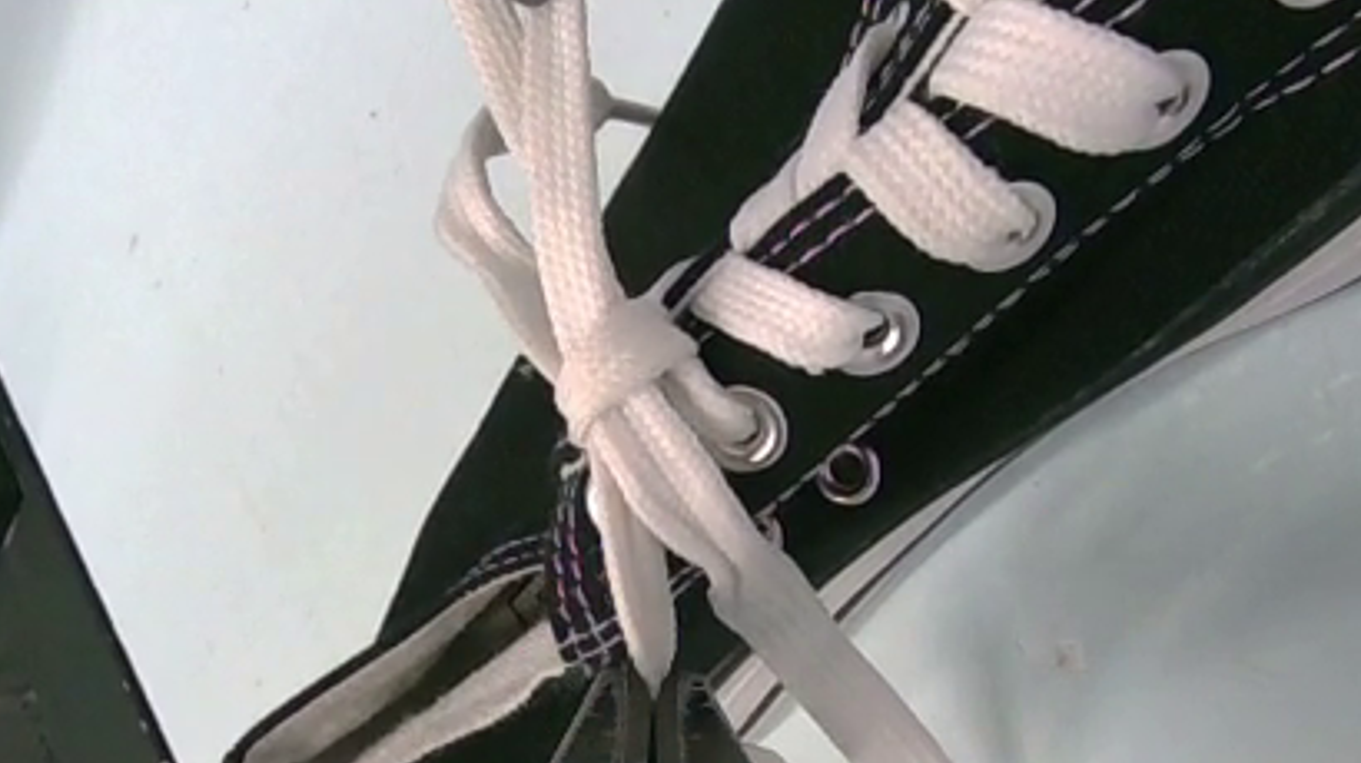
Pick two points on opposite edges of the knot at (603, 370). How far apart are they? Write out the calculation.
Actual size ≈ 1.4 cm
Edges: (559, 407), (670, 317)
Apparent size = √((670 − 559)² + (407 − 317)²) = 143 px
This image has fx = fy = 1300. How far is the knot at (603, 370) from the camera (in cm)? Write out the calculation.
Distance = focal length × actual size ÷ apparent size = 1300 × 1.4 ÷ 143 = 12.7 cm
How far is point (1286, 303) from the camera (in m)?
0.139
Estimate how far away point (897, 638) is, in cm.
20.0
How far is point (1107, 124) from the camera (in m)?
0.113
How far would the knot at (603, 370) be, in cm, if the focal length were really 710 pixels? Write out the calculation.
Distance = focal length × actual size ÷ apparent size = 710 × 1.4 ÷ 143 = 7.0 cm
